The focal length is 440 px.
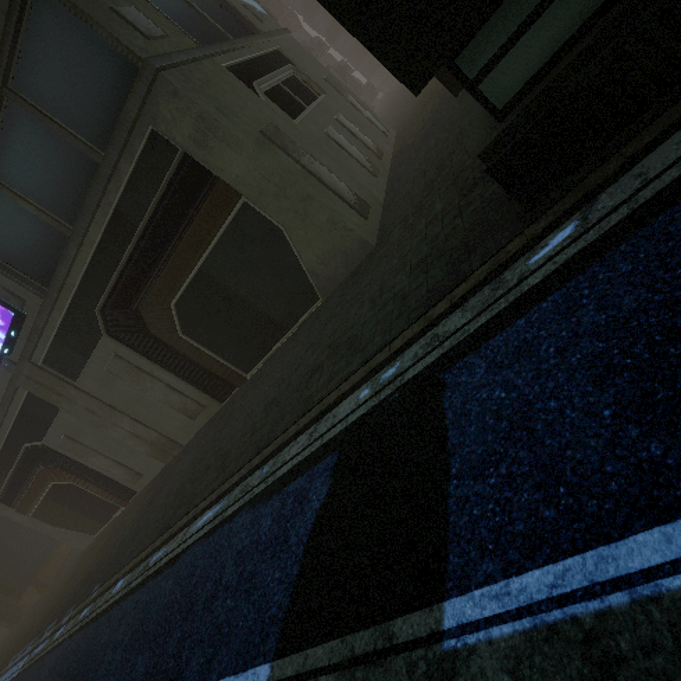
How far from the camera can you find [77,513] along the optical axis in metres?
22.0

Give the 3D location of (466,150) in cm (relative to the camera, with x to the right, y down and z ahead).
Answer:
(271, -410, 940)

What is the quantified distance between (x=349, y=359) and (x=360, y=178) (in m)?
7.62

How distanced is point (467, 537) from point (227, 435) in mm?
9681

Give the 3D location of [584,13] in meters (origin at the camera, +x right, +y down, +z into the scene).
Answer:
(2.60, -3.50, 4.59)

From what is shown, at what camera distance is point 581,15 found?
4.60 meters

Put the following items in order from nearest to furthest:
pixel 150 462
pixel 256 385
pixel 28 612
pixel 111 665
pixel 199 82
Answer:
1. pixel 111 665
2. pixel 199 82
3. pixel 256 385
4. pixel 150 462
5. pixel 28 612

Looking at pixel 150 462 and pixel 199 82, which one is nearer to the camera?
pixel 199 82

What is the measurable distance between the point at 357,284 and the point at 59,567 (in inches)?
1179

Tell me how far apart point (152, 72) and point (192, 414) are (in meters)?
10.7

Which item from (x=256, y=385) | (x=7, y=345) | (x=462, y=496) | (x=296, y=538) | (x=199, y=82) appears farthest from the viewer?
(x=7, y=345)

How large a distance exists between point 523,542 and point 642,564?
788 millimetres

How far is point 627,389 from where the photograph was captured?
121 inches

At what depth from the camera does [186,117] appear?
9.74m

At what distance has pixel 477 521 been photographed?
3.52m

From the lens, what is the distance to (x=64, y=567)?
89.1 feet

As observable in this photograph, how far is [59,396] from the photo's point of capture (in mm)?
16337

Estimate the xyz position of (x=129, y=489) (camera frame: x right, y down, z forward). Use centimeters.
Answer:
(-924, 653, 1993)

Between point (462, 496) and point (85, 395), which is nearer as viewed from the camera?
point (462, 496)

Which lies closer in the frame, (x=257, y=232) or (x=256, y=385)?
(x=257, y=232)

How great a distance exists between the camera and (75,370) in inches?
616

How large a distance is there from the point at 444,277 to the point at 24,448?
2005 centimetres

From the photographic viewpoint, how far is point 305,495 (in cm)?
630
